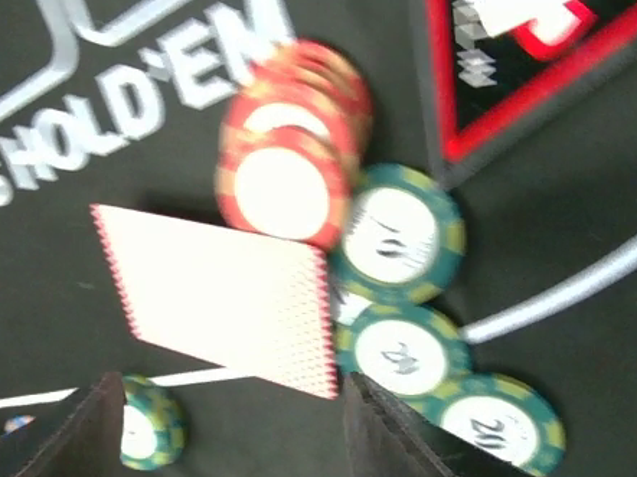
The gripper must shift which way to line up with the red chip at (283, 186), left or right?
Right for the red chip at (283, 186).
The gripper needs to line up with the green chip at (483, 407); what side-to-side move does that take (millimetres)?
That's 74 mm right.
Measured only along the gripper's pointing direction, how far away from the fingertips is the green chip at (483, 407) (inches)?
Roughly 0.9 in.
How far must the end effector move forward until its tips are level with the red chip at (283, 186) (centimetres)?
About 6.3 cm along the axis.
